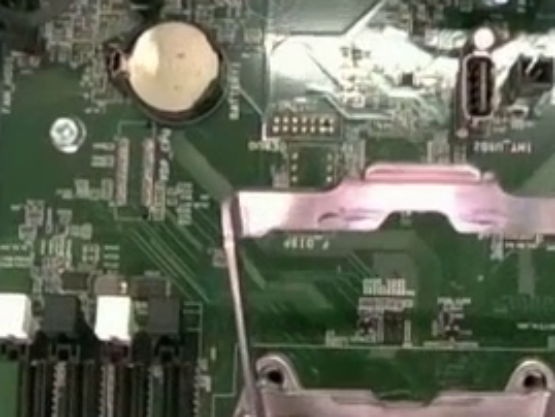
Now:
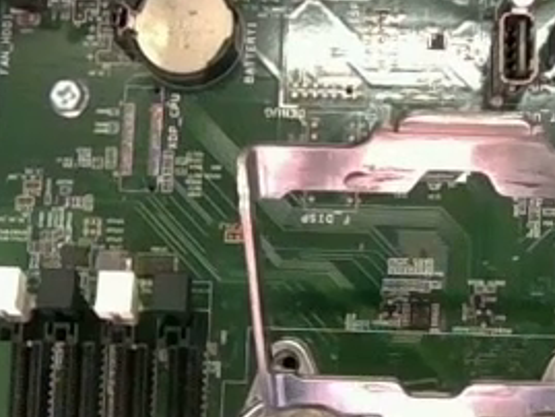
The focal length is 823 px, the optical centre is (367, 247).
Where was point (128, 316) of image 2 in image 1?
[126, 338]
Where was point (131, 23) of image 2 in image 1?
[124, 66]
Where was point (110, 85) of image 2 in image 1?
[105, 122]
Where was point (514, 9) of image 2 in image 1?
[476, 51]
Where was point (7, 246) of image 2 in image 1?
[12, 272]
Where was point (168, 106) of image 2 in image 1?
[159, 140]
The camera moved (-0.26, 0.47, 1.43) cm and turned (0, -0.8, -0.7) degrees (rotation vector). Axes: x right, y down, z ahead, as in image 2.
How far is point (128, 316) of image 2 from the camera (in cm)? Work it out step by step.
Same point in image 1: (126, 338)
Lens distortion: small
Corrected for the turn = (126, 338) rotated by (0, 0.8, 0.7) degrees = (137, 335)
Parallax in y = 335 - 316 = 19 px
Pixels from centre = 335 - 247 = 88 px
Depth = (focal length * move down - pixels from centre * move ahead) / parallax = (823 * 0.47 - 88 * 1.43) / 19 = (386.81 - 125.84) / 19 = 260.97 / 19 = 13.7 cm
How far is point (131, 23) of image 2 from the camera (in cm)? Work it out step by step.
Same point in image 1: (124, 66)
Lens distortion: small
Corrected for the turn = (124, 66) rotated by (0, 0.8, 0.7) degrees = (139, 64)
Parallax in y = 64 - 23 = 41 px
Pixels from centre = 64 - 247 = -183 px
Depth = (focal length * move down - pixels from centre * move ahead) / parallax = (823 * 0.47 - (-183) * 1.43) / 41 = (386.81 - (-261.69)) / 41 = 648.5 / 41 = 15.8 cm
